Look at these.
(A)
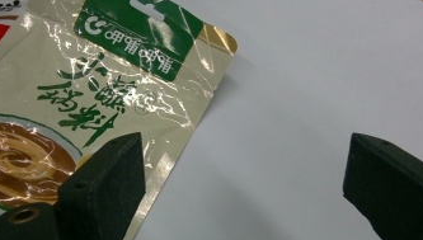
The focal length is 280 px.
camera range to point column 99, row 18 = 18.1 cm
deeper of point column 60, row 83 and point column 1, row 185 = point column 60, row 83
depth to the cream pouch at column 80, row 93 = 16.3 cm
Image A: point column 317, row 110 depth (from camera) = 19.4 cm
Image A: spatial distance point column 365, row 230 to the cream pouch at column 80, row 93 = 18.0 cm
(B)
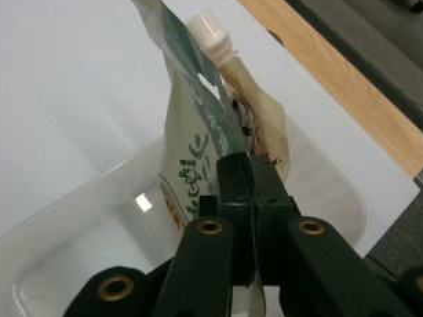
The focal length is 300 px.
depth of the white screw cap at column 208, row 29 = 13.7 cm
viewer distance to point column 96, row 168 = 26.8 cm
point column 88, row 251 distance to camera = 24.0 cm
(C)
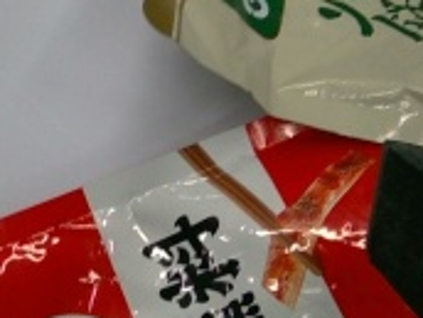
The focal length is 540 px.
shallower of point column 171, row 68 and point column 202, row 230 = point column 202, row 230
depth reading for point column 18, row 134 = 18.7 cm
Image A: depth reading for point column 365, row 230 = 14.9 cm
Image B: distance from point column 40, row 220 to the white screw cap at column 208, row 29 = 17.2 cm
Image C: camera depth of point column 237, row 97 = 20.1 cm
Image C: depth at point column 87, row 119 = 19.2 cm
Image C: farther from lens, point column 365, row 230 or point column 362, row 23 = point column 362, row 23
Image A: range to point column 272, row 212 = 15.0 cm
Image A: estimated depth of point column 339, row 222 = 15.0 cm
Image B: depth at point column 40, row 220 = 21.0 cm
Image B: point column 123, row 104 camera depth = 29.9 cm
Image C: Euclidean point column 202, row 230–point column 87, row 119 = 5.9 cm
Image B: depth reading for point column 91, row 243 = 24.3 cm
